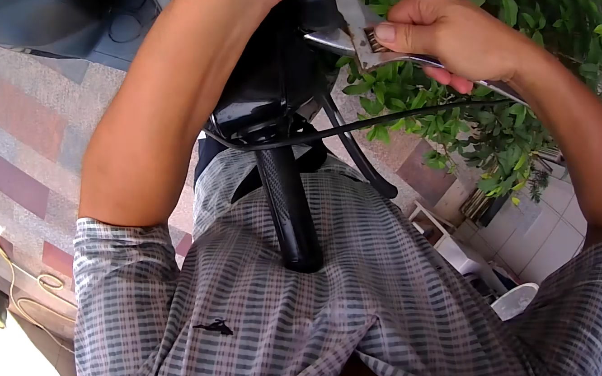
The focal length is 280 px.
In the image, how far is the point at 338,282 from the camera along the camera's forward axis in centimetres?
21.0

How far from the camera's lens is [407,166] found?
1.824 meters

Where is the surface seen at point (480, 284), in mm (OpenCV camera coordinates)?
(1256, 678, 1537)

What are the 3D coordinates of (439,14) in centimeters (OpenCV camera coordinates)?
(10.6, -12.0, 15.4)

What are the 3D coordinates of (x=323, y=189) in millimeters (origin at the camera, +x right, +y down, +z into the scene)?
(27, 2, 332)

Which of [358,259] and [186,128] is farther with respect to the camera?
[358,259]

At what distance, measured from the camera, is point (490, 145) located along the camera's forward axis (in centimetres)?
83.5

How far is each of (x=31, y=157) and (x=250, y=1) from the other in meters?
1.811

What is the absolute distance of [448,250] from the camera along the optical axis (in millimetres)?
1482

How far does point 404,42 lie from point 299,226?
6.97 inches

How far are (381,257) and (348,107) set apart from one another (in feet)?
4.292

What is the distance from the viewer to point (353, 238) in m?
0.277

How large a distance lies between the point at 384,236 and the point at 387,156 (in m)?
1.507

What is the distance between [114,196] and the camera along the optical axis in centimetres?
17.5

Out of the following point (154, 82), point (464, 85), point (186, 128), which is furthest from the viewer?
point (464, 85)

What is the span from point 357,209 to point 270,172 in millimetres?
126

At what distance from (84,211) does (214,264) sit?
122 mm

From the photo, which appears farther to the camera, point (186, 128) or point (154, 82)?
point (186, 128)

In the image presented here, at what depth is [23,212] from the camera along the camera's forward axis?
1.191 meters

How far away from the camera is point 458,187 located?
2072mm

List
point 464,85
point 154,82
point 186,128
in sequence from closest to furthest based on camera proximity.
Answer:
1. point 154,82
2. point 186,128
3. point 464,85

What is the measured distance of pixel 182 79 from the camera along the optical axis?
13.8cm
